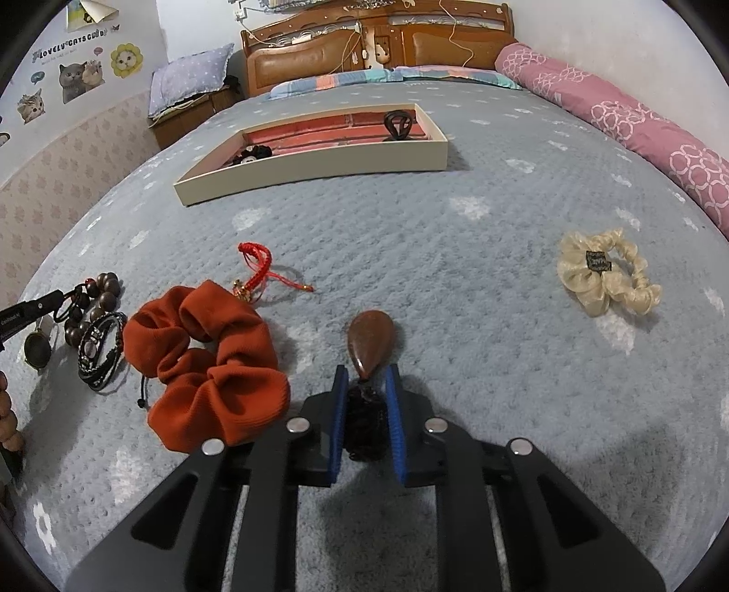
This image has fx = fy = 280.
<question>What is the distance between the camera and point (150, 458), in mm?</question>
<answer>Roughly 100 millimetres.</answer>
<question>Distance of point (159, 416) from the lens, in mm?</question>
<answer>Roughly 87 millimetres from the viewpoint.</answer>
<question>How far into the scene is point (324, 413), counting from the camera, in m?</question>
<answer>About 0.083 metres.</answer>
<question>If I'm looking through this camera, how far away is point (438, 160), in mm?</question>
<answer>I'd estimate 259 millimetres.</answer>
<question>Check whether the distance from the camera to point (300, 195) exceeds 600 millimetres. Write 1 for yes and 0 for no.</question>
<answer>0</answer>
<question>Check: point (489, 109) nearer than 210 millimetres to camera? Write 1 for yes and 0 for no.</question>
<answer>0</answer>
